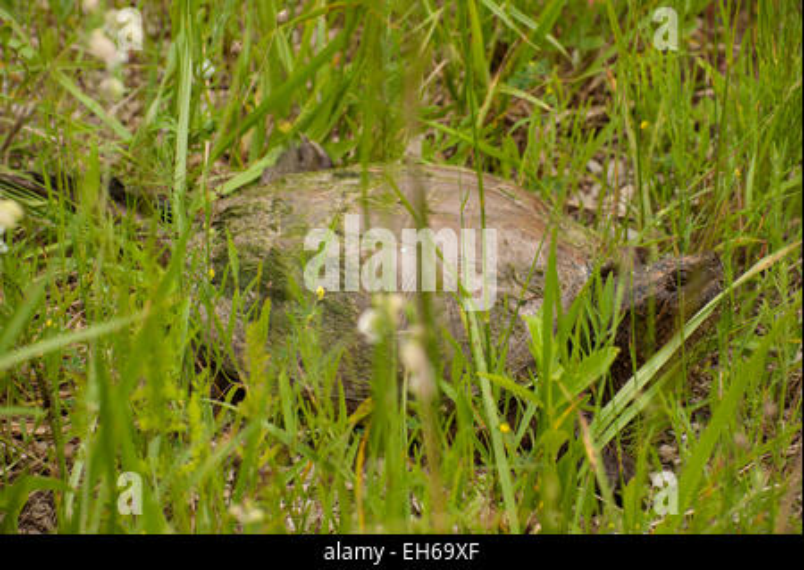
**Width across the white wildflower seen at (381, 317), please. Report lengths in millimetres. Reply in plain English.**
The real width of the white wildflower seen at (381, 317) is roughly 17 mm.

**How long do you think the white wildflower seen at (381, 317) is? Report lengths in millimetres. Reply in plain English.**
The overall length of the white wildflower seen at (381, 317) works out to 30 mm.

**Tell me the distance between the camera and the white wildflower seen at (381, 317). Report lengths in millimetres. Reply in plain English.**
The camera is separated from the white wildflower seen at (381, 317) by 706 mm.

